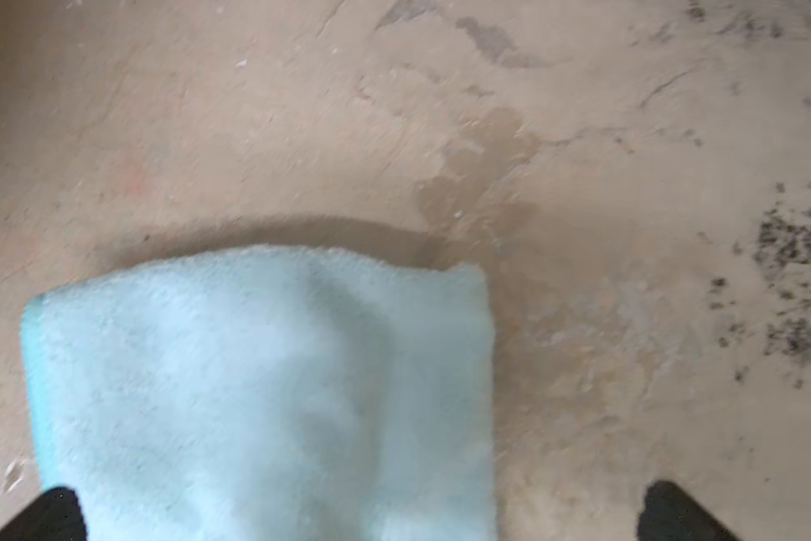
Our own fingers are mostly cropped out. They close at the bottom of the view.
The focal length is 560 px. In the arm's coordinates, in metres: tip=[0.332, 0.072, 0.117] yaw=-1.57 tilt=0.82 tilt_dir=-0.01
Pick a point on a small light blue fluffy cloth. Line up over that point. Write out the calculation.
Small light blue fluffy cloth: at (261, 391)
Where the gripper would land: (356, 474)
Offset right in the picture ≈ -0.030 m
Offset up in the picture ≈ 0.021 m
Picture right, in the arm's axes = (cos(yaw), sin(yaw)) = (cos(-1.57), sin(-1.57)) = (0.001, -1.000)
Picture up, in the arm's axes = (-sin(yaw), cos(yaw)) = (1.000, 0.001)
Move = offset right × picture right + offset up × picture up = -0.030 × (0.001, -1.000) + 0.021 × (1.000, 0.001) = (0.021, 0.030) m
Goal = tip + move = (0.332, 0.072) + (0.021, 0.030) = (0.353, 0.102) m
Length of the move = √(0.021² + 0.030²) = 0.037 m
Lined up before the move (within 0.02 m)? 0.037 ≥ 0.02, so no
